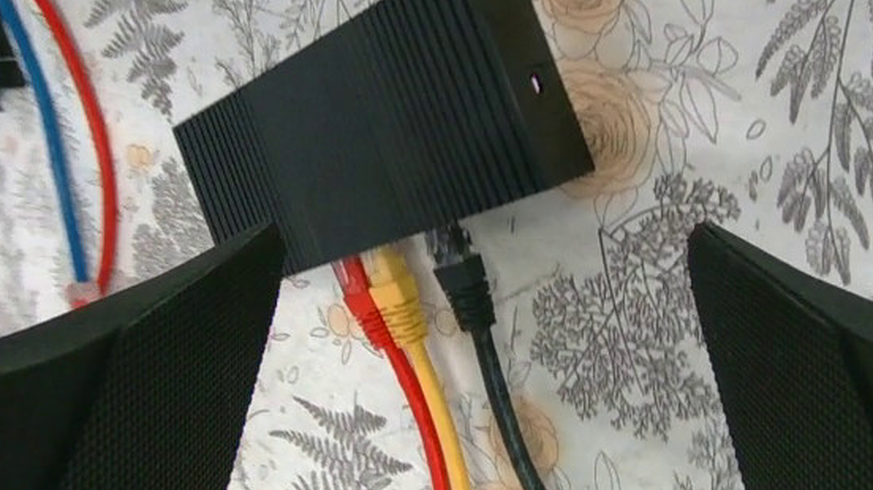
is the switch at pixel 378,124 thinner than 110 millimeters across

yes

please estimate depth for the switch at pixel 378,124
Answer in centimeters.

19.7 centimeters

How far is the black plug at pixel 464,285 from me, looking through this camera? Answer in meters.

0.203 meters

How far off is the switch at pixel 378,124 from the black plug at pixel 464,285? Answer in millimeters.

54 millimeters

